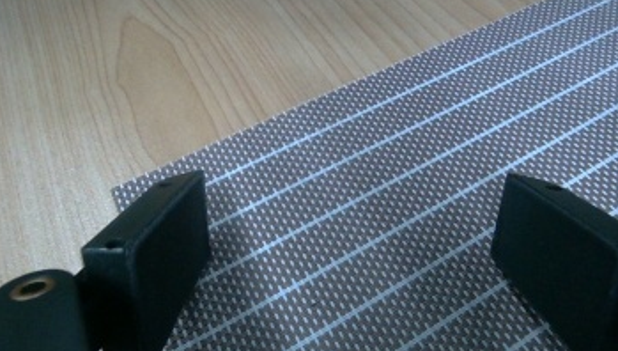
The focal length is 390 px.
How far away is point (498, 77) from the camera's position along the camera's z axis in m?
0.13

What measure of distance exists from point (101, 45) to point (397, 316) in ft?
0.45

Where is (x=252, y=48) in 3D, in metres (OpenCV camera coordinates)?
(-0.020, -0.046, 0.140)

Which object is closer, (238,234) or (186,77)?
(238,234)

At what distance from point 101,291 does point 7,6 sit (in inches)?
5.98

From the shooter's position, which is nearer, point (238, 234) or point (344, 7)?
point (238, 234)

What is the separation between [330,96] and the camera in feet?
0.42

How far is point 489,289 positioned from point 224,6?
0.14 m

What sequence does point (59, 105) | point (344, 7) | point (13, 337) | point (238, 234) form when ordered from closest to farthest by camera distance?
1. point (13, 337)
2. point (238, 234)
3. point (59, 105)
4. point (344, 7)

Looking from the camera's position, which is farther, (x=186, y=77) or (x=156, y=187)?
(x=186, y=77)

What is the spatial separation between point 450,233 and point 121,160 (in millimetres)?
99

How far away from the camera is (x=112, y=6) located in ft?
0.50

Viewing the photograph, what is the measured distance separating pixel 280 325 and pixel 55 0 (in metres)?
0.15

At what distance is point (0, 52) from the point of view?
0.14 metres

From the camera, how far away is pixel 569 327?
0.221 feet

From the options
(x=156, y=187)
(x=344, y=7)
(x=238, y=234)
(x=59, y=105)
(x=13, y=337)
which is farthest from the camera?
(x=344, y=7)

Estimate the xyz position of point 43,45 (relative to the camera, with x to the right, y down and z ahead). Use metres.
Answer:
(-0.098, -0.048, 0.142)

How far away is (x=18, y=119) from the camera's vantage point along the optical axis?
0.13 metres

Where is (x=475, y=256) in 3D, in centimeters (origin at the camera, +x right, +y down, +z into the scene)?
(4.4, 2.1, 10.2)

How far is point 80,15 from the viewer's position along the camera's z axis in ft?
0.49

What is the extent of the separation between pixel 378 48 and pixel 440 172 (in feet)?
0.17

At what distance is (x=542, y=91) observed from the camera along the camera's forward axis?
0.13 m

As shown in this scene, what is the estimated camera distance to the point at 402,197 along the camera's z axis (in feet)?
0.36
